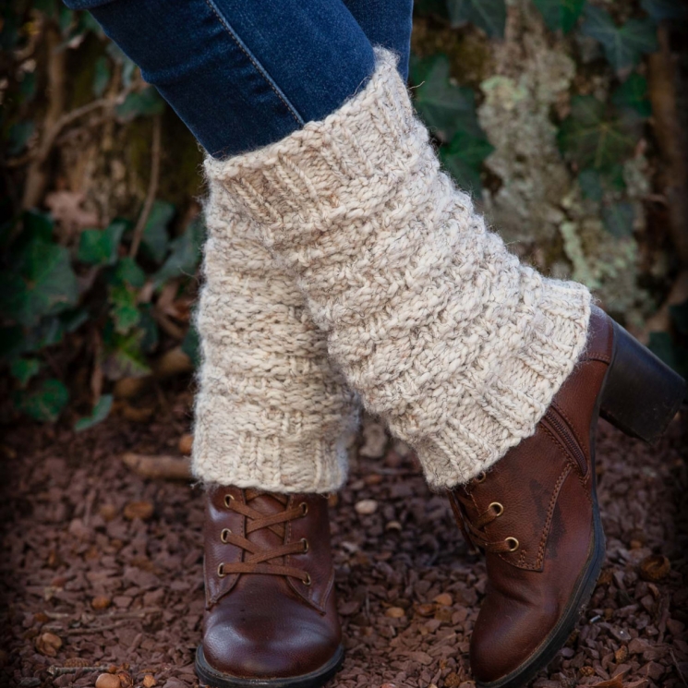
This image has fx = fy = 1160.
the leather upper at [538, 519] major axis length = 247 mm
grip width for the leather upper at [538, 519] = 92 mm
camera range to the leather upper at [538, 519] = 742 mm
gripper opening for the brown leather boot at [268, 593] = 85 mm
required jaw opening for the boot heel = 58 mm
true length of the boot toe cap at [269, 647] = 88 mm
